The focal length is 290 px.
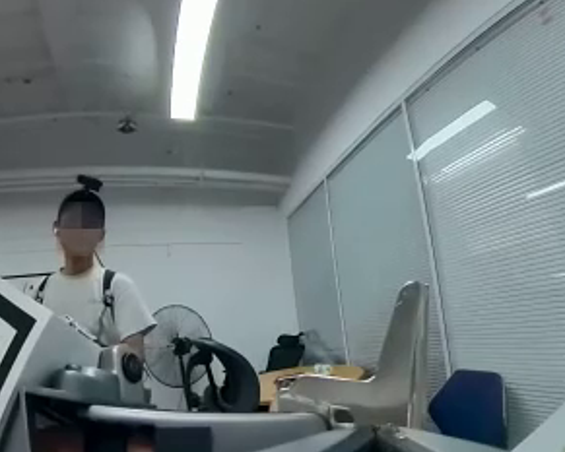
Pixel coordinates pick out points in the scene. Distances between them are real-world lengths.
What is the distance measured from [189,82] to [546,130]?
2.21m

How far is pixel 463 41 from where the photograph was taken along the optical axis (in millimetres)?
1211

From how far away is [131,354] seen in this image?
172mm

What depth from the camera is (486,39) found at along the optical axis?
111.3 cm

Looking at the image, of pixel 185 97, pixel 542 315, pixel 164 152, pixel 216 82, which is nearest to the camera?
pixel 542 315

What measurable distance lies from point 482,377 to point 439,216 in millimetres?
819

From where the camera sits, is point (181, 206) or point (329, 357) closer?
point (329, 357)

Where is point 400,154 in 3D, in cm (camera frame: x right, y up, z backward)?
(68.3, 45.4, -168.1)

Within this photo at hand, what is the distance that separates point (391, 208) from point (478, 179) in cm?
64.3

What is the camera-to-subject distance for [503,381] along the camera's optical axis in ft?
2.76

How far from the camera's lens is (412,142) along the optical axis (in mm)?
1585

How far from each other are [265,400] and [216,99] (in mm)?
3142

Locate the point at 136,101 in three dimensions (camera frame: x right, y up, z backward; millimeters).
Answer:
(-1640, 1382, -3300)

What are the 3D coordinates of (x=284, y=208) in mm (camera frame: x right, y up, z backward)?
(20, 213, -3686)

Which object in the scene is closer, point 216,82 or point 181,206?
point 216,82

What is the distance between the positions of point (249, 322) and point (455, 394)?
256.0 centimetres

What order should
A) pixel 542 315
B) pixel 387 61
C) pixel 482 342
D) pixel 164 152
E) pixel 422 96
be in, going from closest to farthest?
1. pixel 542 315
2. pixel 482 342
3. pixel 422 96
4. pixel 387 61
5. pixel 164 152

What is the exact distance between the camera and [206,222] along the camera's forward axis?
3589 millimetres

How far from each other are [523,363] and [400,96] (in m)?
1.63

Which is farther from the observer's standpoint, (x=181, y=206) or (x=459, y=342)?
(x=181, y=206)

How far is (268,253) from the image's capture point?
3578 mm

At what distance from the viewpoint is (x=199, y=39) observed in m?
1.82

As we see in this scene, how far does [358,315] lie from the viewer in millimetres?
2038
